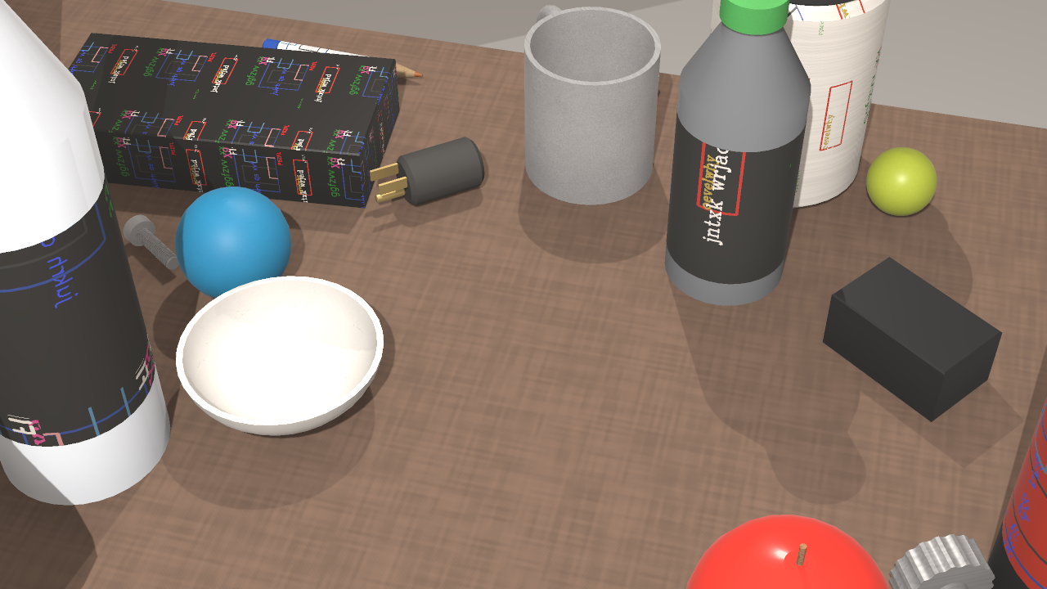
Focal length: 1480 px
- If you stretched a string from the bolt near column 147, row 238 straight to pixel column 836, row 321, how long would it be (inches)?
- approx. 13.8 in
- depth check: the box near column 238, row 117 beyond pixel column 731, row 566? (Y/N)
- Y
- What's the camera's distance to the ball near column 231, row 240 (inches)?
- approx. 27.8 in
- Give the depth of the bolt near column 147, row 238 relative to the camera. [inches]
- approx. 30.1 in
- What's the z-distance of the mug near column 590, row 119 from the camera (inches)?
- approx. 29.8 in
